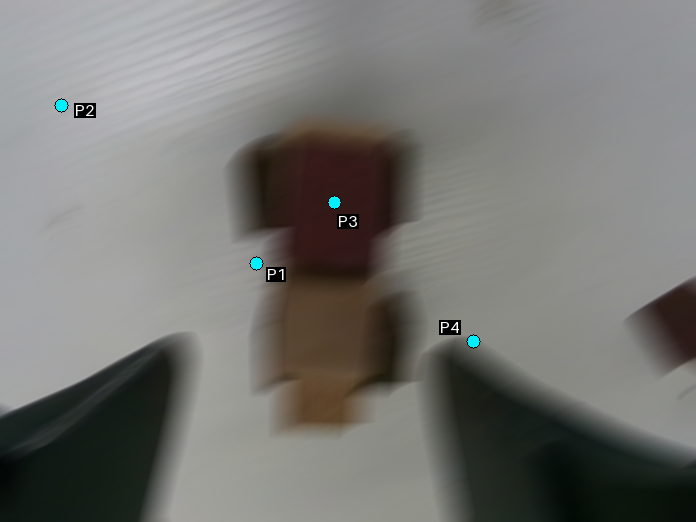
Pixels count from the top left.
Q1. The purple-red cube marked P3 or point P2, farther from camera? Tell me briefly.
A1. That's point P2.

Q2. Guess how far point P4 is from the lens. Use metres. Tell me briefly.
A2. Maybe 0.264 m.

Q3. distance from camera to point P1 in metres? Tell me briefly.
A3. Roughly 0.247 m from the viewpoint.

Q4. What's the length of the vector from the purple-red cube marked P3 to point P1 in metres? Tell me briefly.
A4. I get 0.095 m.

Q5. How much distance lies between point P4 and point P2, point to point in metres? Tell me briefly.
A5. About 0.203 m apart.

